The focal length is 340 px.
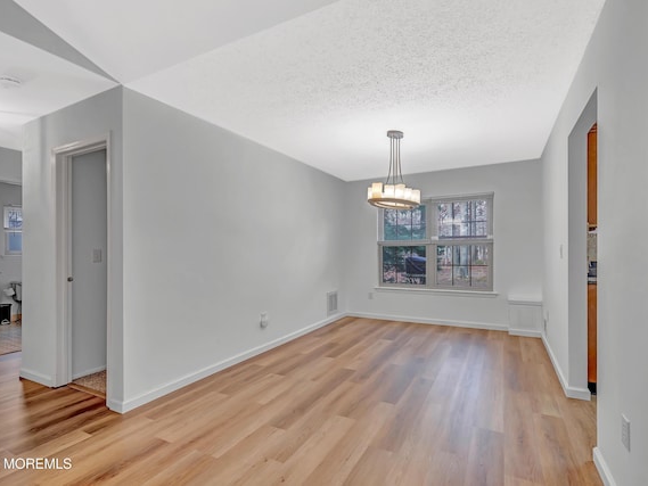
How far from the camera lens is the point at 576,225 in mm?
2870

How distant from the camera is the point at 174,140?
3.12 m

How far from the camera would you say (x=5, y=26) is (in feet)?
6.58

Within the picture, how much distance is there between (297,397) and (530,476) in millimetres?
1696

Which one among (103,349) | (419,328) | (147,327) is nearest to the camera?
(147,327)

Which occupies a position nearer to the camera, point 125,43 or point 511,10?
point 511,10

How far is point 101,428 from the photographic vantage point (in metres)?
2.41

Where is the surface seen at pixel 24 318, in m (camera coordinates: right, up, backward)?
(-2.94, -0.74, -3.36)

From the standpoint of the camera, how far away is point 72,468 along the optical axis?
1.97 metres

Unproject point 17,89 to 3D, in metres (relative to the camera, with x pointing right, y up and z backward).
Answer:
(-2.39, 1.20, -2.68)

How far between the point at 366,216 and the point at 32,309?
480 centimetres

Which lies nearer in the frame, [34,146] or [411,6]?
[411,6]

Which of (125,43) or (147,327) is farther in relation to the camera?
(147,327)

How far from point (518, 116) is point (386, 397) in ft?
9.66

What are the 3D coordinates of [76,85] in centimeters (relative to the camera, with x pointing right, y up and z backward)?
(-192, 122, -266)

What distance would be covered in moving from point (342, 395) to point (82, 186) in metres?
3.17

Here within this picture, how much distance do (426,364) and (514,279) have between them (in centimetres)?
241

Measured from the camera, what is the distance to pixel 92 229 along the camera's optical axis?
3.46 metres

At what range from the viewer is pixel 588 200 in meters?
2.99

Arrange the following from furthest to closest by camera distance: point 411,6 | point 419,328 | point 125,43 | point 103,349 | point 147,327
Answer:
point 419,328
point 103,349
point 147,327
point 125,43
point 411,6

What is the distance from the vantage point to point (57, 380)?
10.2 ft

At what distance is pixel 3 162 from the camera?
4.74 metres

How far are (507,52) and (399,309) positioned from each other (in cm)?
439
